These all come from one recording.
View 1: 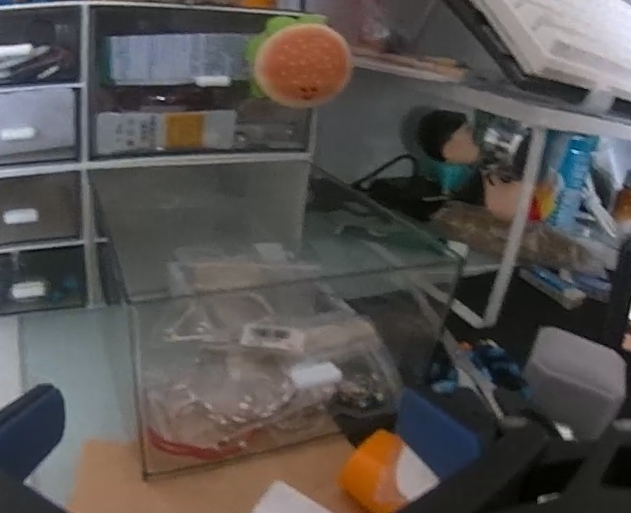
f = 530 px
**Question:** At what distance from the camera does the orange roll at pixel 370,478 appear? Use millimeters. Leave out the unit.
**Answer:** 186

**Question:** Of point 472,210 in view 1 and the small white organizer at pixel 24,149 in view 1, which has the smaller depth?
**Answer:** small white organizer at pixel 24,149 in view 1

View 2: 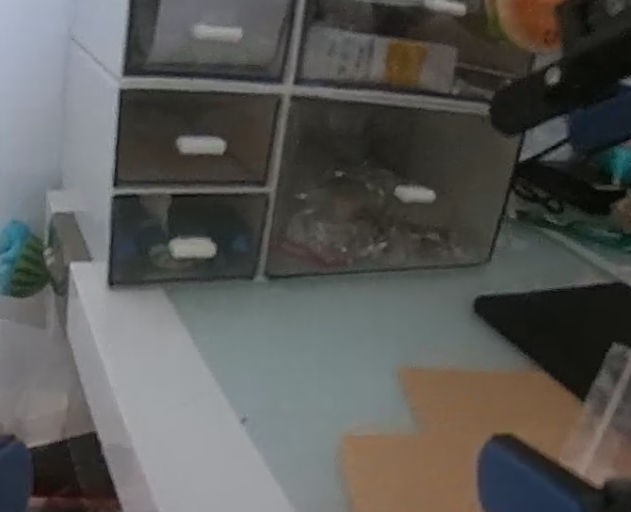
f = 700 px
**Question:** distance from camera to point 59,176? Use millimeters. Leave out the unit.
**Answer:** 417

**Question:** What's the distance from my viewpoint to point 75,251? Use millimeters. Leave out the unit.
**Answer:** 331

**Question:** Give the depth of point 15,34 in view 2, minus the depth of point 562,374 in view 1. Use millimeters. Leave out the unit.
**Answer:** 136

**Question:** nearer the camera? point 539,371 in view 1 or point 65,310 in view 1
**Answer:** point 539,371 in view 1

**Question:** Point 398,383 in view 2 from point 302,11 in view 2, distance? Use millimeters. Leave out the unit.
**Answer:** 161

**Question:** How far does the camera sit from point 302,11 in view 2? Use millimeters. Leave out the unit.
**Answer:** 289

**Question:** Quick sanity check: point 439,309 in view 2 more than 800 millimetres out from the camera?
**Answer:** No

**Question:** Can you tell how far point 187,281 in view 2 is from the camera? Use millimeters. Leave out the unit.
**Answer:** 316

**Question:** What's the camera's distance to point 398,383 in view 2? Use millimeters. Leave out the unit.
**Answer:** 276

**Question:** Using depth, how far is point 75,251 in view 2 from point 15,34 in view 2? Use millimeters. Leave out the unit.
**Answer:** 148

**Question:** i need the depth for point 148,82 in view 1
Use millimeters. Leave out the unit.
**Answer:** 275

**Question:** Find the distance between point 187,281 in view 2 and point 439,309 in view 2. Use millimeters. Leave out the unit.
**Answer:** 124

